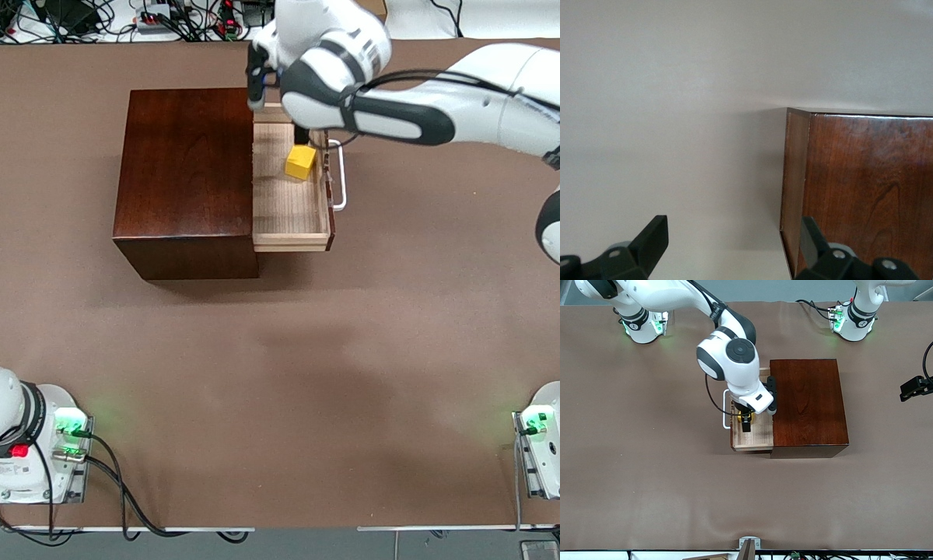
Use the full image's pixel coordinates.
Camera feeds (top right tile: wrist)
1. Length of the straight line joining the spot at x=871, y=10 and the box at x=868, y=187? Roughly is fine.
43 cm.
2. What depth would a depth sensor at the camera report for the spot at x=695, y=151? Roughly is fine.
59 cm.
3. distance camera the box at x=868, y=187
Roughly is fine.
39 cm.
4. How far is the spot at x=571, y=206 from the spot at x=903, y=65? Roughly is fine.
95 cm.
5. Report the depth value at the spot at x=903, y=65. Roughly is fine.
56 cm.
